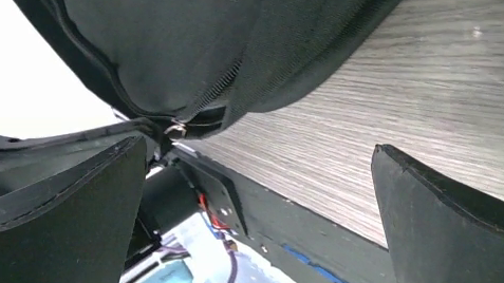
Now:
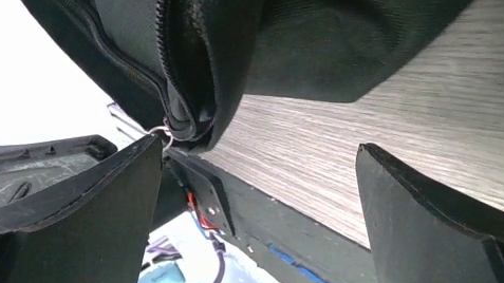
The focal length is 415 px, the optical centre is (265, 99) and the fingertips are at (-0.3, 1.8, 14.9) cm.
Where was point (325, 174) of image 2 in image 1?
[345, 177]
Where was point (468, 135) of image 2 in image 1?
[497, 142]
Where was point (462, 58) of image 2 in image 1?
[491, 67]
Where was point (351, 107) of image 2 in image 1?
[373, 112]
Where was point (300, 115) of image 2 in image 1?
[319, 120]
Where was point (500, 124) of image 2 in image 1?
out of view
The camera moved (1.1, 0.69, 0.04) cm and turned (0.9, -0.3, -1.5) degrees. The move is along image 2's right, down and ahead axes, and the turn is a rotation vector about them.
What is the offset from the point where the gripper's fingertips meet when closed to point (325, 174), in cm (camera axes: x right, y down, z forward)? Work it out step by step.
Match in image 1: (345, 177)
Lens distortion: small
With the camera's turn undone = (345, 177) rotated by (-0.9, 0.3, 1.5) degrees = (345, 186)
Shift in x = 345 - 325 = 20 px
Pixels from centre = 345 - 265 = 80 px
Depth = (focal length · move right - pixels from centre · move ahead) / shift = (415 · 1.1 - 80 · 0.04) / 20 = (456.5 - 3.2) / 20 = 453.3 / 20 = 22.7 cm
Right of the camera = (x - centre x) · depth / focal length = (325 - 265) · 22.7 / 415 = 3.3 cm
Down from the camera = (y - centre y) · depth / focal length = (174 - 99) · 22.7 / 415 = 4.1 cm
From the fingertips = (right, down, depth) - fingertips = (3.3, 4.1, 22.7) - (-0.3, 1.8, 14.9) = (3.6, 2.3, 7.8) cm
If I closed now, would that point be between the fingertips? no
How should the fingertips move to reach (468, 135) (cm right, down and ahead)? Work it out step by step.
Match in image 1: (497, 142)
Lens distortion: small
With the camera's turn undone = (497, 142) rotated by (-0.9, 0.3, 1.5) degrees = (499, 155)
Shift in x = 499 - 468 = 31 px
Pixels from centre = 499 - 265 = 234 px
Depth = (focal length · move right - pixels from centre · move ahead) / shift = (415 · 1.1 - 234 · 0.04) / 31 = (456.5 - 9.36) / 31 = 447.14 / 31 = 14.4 cm
Right of the camera = (x - centre x) · depth / focal length = (468 - 265) · 14.4 / 415 = 7.0 cm
Down from the camera = (y - centre y) · depth / focal length = (135 - 99) · 14.4 / 415 = 1.2 cm
From the fingertips = (right, down, depth) - fingertips = (7.0, 1.2, 14.4) - (-0.3, 1.8, 14.9) = (7.3, -0.6, -0.5) cm
If I closed now, would that point be between the fingertips? no
